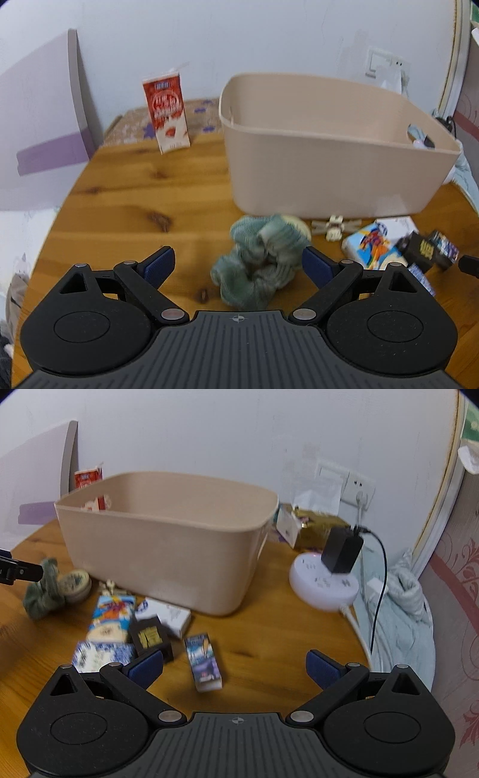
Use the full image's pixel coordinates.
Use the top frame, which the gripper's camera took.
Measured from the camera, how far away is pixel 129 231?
248mm

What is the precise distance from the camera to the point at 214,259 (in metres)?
0.22

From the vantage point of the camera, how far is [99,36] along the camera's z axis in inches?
14.79

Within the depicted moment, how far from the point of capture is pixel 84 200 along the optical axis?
287mm

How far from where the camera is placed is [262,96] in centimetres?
32.4

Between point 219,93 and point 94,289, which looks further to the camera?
point 219,93

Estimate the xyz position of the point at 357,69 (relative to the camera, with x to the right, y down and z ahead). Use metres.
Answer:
(0.331, -0.357, 0.487)

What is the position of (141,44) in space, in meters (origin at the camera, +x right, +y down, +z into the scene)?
(-0.242, -0.378, 0.420)

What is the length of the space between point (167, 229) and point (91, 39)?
55.6cm

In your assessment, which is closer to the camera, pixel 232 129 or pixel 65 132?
pixel 232 129

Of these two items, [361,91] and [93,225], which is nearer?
[93,225]

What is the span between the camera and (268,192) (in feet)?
0.70

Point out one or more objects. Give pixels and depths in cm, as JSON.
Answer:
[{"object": "beige plastic bin", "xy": [330, 168], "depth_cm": 17.9}, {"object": "round wooden table", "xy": [126, 185], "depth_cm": 30.8}, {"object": "crumpled green cloth", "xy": [259, 263], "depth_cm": 18.3}, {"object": "red milk carton", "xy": [167, 115], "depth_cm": 32.2}]

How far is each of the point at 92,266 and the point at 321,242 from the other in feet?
0.86

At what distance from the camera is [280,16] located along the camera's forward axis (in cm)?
39.7

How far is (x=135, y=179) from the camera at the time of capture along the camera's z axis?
1.041ft

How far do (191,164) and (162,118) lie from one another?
89 mm

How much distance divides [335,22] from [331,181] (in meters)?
0.50
